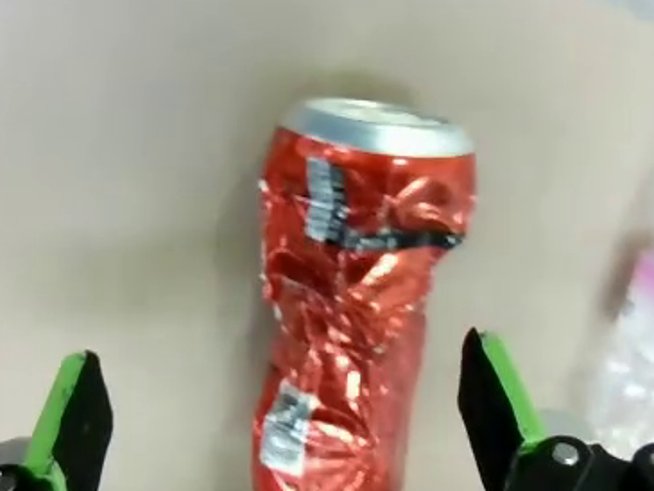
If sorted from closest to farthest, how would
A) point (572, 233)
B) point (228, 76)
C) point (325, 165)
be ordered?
point (325, 165) → point (228, 76) → point (572, 233)

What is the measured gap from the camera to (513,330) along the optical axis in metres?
0.241

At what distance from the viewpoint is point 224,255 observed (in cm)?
20.2

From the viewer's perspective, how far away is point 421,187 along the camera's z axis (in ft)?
0.511

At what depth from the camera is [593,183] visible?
8.97 inches

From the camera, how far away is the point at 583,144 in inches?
8.69

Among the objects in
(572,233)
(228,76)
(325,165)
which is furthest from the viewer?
(572,233)

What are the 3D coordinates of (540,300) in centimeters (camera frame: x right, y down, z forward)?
(8.1, 2.1, 23.9)

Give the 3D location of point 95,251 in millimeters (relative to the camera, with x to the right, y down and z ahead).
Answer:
(-70, 2, 191)

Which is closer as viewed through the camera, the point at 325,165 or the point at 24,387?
the point at 325,165

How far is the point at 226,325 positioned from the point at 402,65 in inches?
3.91

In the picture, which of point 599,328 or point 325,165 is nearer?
point 325,165

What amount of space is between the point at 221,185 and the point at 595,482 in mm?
134

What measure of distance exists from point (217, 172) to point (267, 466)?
0.294 ft

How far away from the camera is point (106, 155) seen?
182 mm

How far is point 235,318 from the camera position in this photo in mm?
210

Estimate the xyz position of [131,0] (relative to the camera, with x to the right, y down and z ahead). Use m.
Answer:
(-0.054, -0.068, 0.168)

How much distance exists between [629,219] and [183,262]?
16.8 centimetres

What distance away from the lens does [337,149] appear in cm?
15.3

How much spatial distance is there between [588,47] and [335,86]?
0.303 ft

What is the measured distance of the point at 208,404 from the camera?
22.0 cm

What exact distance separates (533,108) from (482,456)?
0.126 m

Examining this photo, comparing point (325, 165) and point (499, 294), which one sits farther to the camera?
point (499, 294)
